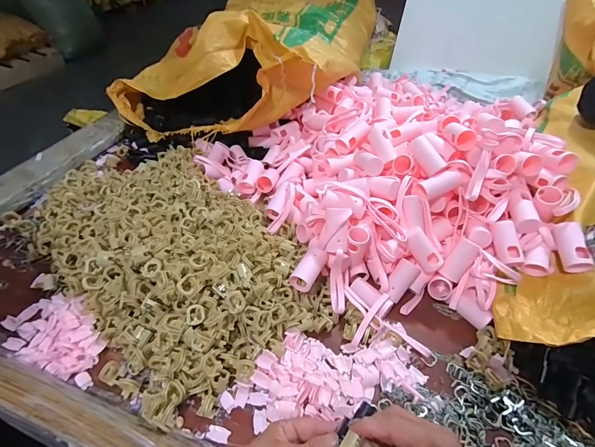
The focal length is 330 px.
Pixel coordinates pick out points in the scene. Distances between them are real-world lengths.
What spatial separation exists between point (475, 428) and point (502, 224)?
0.267m

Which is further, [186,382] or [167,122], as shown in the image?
[167,122]

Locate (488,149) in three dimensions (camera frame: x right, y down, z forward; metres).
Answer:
(0.273, -0.105, 0.465)

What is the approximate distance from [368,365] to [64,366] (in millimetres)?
364

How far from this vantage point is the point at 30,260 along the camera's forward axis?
490mm

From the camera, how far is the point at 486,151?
467mm

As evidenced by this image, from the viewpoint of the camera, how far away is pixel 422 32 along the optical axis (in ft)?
3.178

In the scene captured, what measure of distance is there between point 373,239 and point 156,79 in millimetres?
624

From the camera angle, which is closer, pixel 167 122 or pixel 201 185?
pixel 201 185

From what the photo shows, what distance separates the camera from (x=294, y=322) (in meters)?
0.431

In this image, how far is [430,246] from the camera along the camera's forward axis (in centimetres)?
45.4

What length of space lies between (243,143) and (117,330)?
1.447ft

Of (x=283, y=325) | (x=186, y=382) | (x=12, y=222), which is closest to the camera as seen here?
(x=186, y=382)

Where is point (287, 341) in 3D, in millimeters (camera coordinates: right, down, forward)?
(-13, 153, 423)

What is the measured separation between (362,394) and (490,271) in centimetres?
24.7

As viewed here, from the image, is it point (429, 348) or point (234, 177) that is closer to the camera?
point (429, 348)

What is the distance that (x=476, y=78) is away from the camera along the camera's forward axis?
38.21 inches

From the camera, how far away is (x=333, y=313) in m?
0.450

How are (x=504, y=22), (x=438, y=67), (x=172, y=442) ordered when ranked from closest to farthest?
(x=172, y=442) < (x=504, y=22) < (x=438, y=67)

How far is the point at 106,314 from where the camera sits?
421 mm

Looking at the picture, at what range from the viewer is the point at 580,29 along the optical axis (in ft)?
2.350

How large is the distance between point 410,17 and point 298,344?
3.218 feet

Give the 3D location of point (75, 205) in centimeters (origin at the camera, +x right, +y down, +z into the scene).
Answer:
(-38.3, -3.0, 56.2)
